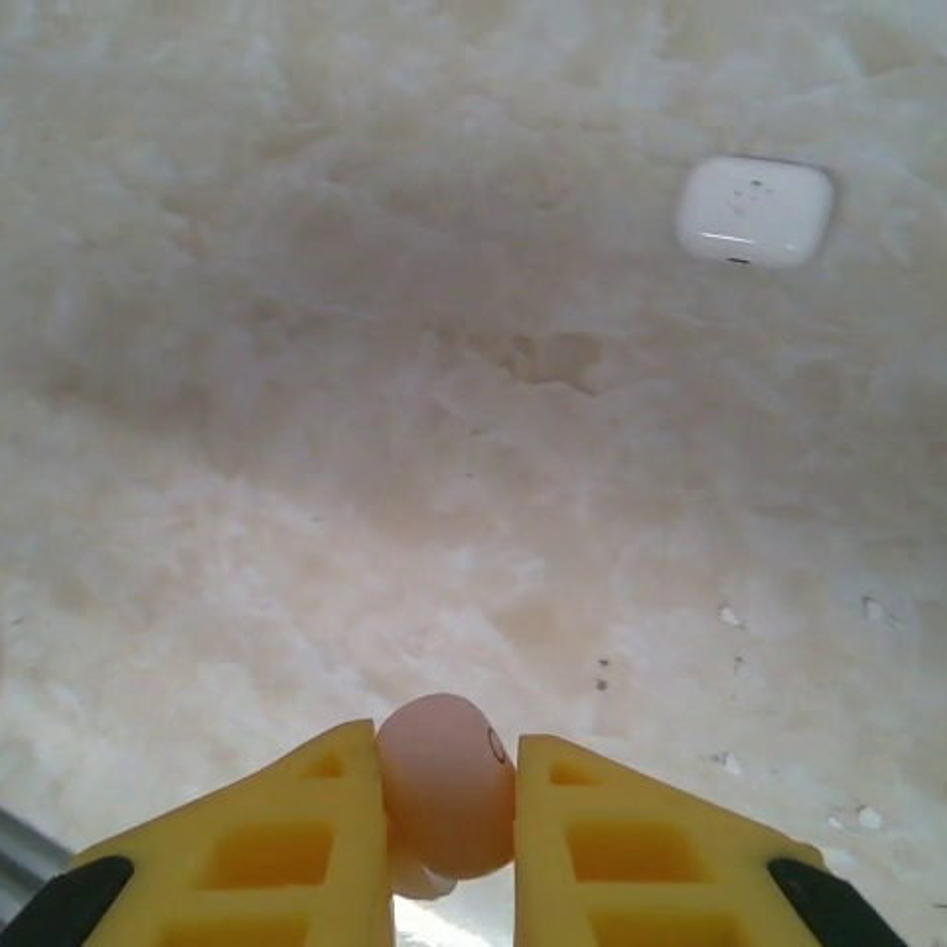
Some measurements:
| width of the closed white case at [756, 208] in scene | 5.9 cm |
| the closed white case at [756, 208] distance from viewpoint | 31.3 cm |
